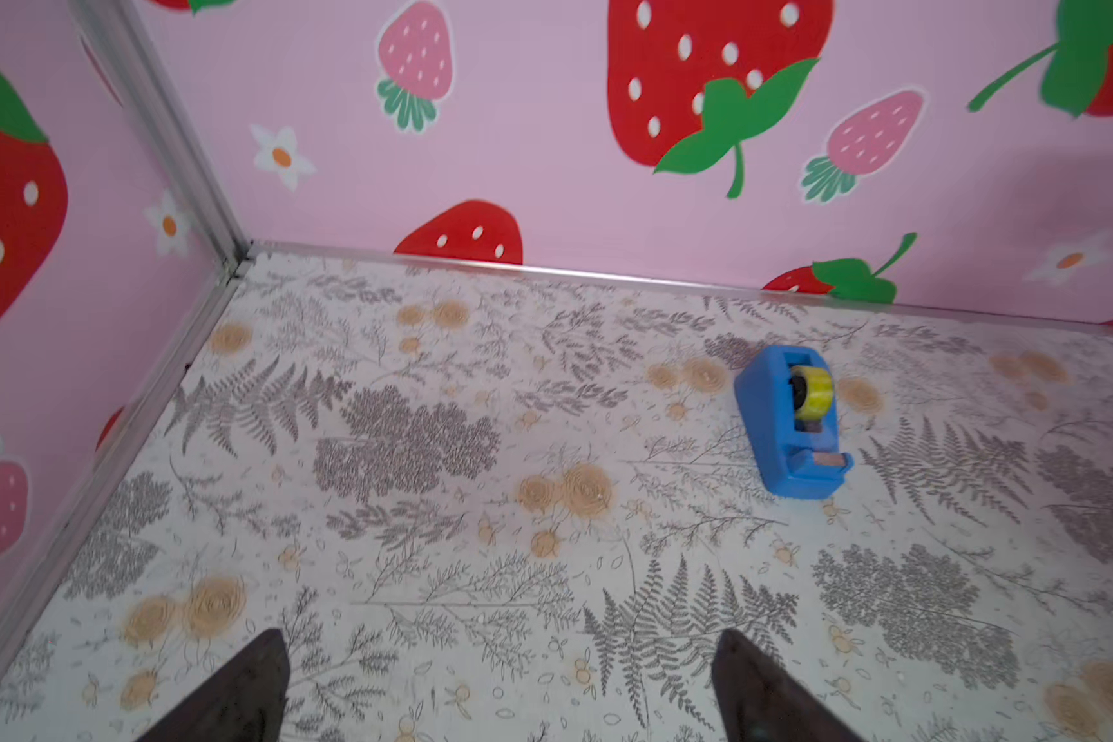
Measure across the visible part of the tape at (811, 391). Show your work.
Actual span ≈ 4.1 cm
Edges: (809, 366), (816, 422)
Span in pixels = √((816 - 809)² + (422 - 366)²) = 56 px
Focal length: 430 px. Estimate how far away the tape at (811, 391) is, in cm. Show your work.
Depth = focal length × actual span / span in pixels = 430 × 4.1 / 56 = 31.5 cm
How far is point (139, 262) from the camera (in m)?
0.440
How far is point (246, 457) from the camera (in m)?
0.355
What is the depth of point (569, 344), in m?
0.428
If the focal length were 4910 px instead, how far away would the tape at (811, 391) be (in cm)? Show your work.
Depth = focal length × actual span / span in pixels = 4910 × 4.1 / 56 = 359.5 cm
